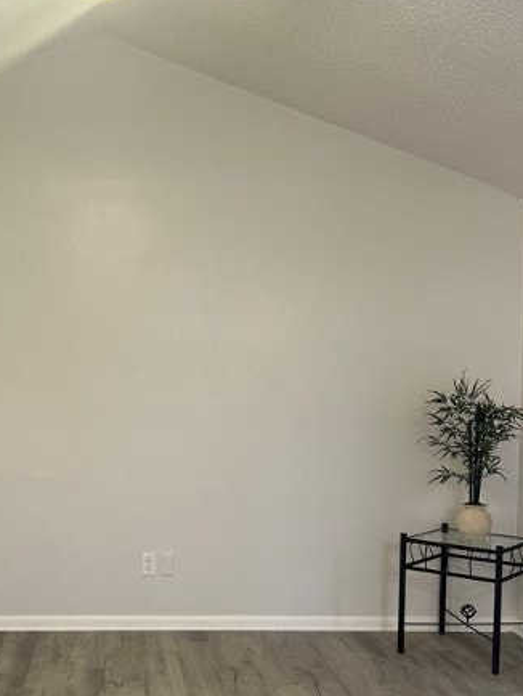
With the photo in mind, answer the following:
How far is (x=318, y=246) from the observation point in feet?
15.3

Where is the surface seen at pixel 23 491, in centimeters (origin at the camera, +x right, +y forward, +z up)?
(-124, 439, -75)

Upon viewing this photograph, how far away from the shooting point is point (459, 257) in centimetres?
475

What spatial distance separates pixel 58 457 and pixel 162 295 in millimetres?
1011

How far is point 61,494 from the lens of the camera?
14.5ft

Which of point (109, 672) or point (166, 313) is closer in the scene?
point (109, 672)

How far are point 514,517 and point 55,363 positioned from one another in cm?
258

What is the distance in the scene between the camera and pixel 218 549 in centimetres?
450

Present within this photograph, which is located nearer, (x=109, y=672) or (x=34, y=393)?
(x=109, y=672)

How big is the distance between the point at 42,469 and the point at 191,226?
4.91 ft

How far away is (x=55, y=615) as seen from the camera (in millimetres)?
4366

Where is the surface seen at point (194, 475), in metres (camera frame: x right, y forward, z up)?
(-0.35, 4.50, -0.67)

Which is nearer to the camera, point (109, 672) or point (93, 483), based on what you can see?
point (109, 672)

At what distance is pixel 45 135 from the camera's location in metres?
4.50

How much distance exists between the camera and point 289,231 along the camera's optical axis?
4.65 m

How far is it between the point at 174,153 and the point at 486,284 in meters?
1.81

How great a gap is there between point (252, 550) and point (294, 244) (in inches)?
64.6

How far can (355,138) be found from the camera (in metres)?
4.69

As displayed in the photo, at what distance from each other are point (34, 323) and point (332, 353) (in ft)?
5.19

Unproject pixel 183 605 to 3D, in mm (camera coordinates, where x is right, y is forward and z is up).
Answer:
(-410, 4466, -1357)

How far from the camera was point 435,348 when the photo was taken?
4708mm
